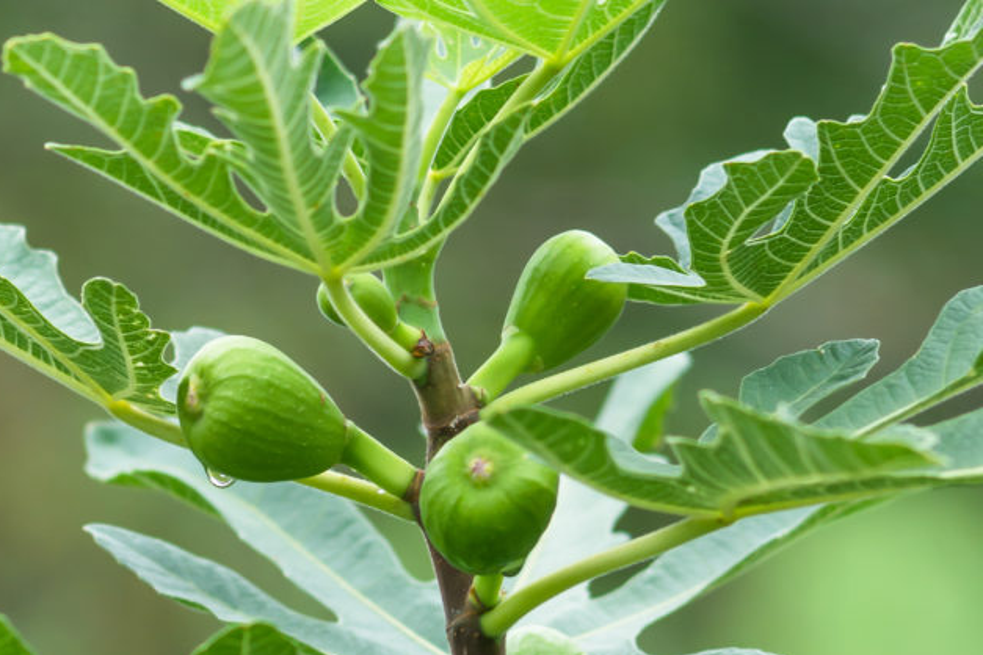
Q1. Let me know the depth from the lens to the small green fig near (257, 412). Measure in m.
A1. approx. 0.431 metres

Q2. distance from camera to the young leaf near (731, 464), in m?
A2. approx. 0.389 metres

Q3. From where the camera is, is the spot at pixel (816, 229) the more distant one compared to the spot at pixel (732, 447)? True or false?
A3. true

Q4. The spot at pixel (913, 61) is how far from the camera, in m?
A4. approx. 0.418 metres

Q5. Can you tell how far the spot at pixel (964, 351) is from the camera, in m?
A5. approx. 0.423 metres

